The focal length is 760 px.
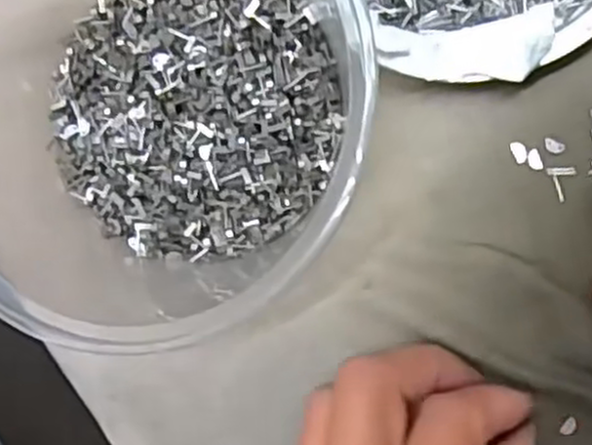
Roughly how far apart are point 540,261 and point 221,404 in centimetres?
12.2

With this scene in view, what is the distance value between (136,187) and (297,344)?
79 millimetres

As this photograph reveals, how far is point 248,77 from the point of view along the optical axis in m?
0.256

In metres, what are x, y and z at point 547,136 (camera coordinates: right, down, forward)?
(0.083, -0.029, 0.249)

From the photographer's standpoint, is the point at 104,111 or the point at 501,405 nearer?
the point at 501,405

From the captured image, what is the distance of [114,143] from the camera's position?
0.263 m

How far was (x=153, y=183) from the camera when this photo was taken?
26.6 cm

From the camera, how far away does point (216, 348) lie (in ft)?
0.899

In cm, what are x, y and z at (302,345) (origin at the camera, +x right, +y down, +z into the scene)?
(0.3, 4.4, 27.4)

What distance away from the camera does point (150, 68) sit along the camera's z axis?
25.6 cm

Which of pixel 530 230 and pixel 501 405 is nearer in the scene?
pixel 501 405

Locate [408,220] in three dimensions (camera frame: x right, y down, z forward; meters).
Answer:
(0.038, -0.001, 0.261)

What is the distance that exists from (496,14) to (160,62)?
113 millimetres

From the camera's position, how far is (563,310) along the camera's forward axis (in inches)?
9.76

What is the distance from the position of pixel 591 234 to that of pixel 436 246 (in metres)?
0.050

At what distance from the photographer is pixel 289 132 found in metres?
0.264

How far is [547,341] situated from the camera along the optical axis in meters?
0.249

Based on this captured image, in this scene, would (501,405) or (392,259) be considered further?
(392,259)

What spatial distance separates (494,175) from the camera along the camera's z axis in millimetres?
254

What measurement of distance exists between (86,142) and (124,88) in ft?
0.081

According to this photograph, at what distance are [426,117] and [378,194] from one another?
31 millimetres
